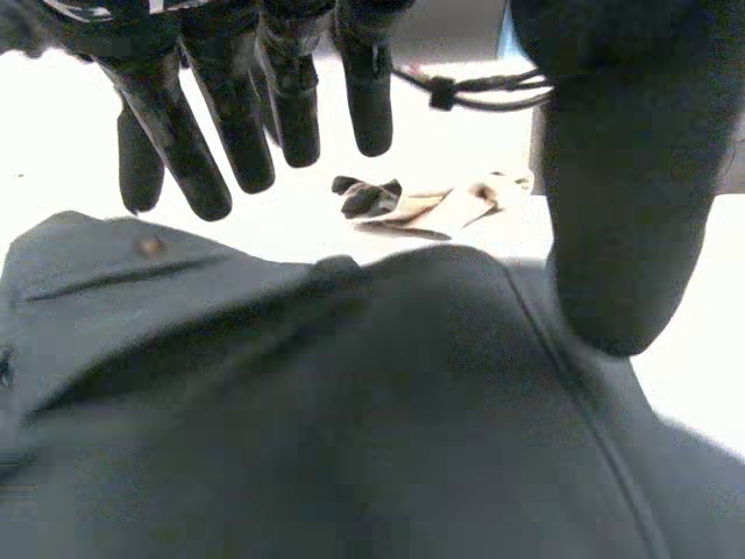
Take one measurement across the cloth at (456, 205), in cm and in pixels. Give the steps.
Physical size ~ 24.8 cm
Opposite edges: (342, 209), (522, 203)
Size in the image = sqrt((522 - 342)**2 + (209 - 203)**2) = 180 px
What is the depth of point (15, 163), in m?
0.603
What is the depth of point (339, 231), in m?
0.672
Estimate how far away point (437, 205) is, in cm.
54.3
